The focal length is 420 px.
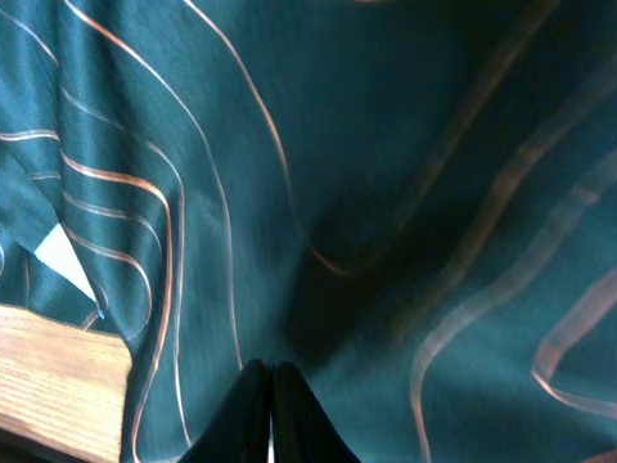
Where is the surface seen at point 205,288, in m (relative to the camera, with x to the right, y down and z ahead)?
(-0.029, 0.016, 0.115)

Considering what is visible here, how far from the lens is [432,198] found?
0.094 m

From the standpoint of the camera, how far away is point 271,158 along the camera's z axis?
0.313 ft

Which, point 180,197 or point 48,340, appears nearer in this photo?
point 180,197

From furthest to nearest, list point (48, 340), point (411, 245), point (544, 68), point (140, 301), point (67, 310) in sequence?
point (48, 340), point (67, 310), point (140, 301), point (411, 245), point (544, 68)

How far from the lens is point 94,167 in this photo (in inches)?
4.00

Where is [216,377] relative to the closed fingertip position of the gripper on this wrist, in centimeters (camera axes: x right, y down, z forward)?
(-1.9, 1.1, 3.2)

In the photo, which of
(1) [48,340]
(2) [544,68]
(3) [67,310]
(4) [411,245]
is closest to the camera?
(2) [544,68]

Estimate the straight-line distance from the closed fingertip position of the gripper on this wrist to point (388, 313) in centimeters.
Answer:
3.6

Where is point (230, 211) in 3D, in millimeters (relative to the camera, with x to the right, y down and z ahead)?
(-20, -5, 103)

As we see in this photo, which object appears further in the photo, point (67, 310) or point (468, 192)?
point (67, 310)

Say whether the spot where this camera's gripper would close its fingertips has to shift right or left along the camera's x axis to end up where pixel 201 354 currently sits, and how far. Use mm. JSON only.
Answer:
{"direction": "left", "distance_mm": 23}

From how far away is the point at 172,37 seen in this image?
0.279 ft

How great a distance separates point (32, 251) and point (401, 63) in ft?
0.450

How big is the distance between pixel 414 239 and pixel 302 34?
0.168ft

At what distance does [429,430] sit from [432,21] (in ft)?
0.355

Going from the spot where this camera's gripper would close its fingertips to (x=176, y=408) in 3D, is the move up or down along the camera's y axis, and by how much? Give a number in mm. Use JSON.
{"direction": "down", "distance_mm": 25}

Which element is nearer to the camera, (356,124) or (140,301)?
(356,124)

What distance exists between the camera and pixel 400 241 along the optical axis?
0.100 metres

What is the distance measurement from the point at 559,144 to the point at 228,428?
0.261ft

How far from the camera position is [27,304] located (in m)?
0.167

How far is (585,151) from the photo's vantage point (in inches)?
3.32

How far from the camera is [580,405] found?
114 mm

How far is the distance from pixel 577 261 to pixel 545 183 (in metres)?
0.019

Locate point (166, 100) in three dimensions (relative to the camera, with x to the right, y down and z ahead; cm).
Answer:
(-3.3, -3.0, 9.3)

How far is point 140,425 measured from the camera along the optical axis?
148 millimetres

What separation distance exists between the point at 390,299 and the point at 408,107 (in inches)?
1.85
